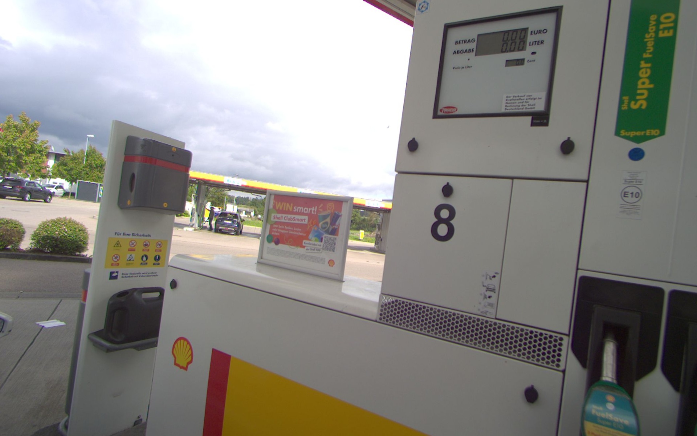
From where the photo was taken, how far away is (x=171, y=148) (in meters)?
2.19

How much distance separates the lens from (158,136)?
2.12m

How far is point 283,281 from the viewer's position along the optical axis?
29.7ft

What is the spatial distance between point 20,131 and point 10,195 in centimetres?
895

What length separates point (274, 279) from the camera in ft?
29.6

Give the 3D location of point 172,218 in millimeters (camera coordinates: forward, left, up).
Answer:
(2206, 1093, 52)

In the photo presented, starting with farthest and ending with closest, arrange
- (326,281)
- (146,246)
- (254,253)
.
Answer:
(254,253), (146,246), (326,281)

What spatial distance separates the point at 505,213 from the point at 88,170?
48.9 meters

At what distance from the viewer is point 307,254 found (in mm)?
18997

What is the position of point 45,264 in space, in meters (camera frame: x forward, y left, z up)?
(7.26, 6.18, -0.72)

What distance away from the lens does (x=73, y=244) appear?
8071 millimetres

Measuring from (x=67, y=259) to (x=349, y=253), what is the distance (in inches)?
683

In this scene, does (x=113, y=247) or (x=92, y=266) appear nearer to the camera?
(x=92, y=266)

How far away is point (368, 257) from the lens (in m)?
22.9

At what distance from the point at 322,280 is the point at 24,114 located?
38.5m

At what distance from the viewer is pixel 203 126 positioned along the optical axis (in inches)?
80.0

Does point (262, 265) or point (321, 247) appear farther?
point (321, 247)

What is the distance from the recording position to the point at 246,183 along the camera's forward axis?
2382 cm

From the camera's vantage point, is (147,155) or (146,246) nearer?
(147,155)

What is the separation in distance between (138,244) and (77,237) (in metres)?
6.03

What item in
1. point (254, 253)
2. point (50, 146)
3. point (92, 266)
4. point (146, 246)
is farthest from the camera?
point (50, 146)

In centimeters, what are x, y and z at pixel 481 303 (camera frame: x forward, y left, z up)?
(1037, -380, -210)

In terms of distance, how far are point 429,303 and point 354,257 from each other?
1332cm
